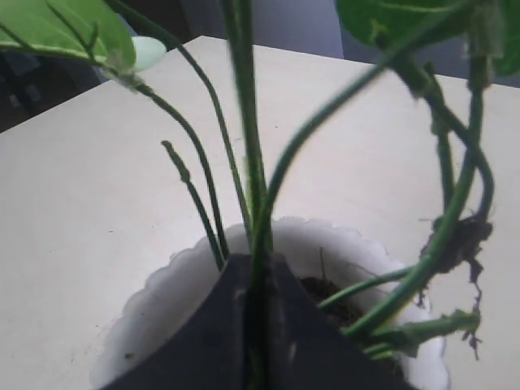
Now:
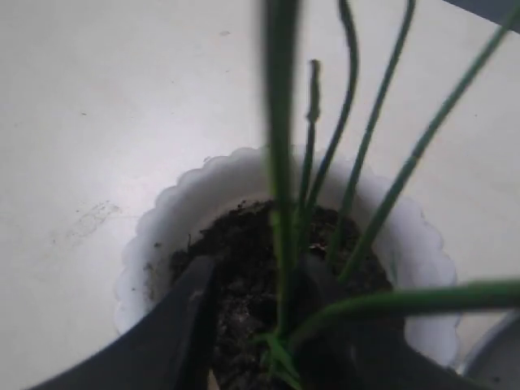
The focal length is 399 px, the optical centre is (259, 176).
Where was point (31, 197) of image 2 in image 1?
[51, 293]
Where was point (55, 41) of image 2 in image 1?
[85, 153]
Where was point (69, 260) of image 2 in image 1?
[82, 352]
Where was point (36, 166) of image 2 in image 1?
[58, 263]
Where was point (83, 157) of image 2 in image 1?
[101, 248]
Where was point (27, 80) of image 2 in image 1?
[58, 189]
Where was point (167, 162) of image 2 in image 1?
[179, 240]
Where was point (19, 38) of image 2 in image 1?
[55, 156]
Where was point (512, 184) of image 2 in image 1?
out of view
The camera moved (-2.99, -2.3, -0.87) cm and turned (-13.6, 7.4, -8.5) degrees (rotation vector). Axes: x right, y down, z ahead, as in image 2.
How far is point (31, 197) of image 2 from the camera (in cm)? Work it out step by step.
Same point in image 1: (51, 293)
Lens distortion: small
Without the rotation = (51, 293) rotated by (13.6, -7.4, 8.5) degrees = (-20, 164)
Parallax in x = -20 - 31 = -51 px
Pixels from centre = -20 - 259 = -279 px
Depth = (focal length × move right - pixels from centre × move ahead) / parallax = (399 × (-2.99) - (-279) × (-0.87)) / (-51) = (-1193.01 - 242.73) / (-51) = -1435.74 / (-51) = 28.2 cm
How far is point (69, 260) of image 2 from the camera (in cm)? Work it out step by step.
Same point in image 1: (82, 352)
Lens distortion: small
Without the rotation = (82, 352) rotated by (13.6, -7.4, 8.5) degrees = (13, 225)
Parallax in x = 13 - 69 = -56 px
Pixels from centre = 13 - 259 = -246 px
Depth = (focal length × move right - pixels from centre × move ahead) / parallax = (399 × (-2.99) - (-246) × (-0.87)) / (-56) = (-1193.01 - 214.02) / (-56) = -1407.03 / (-56) = 25.1 cm
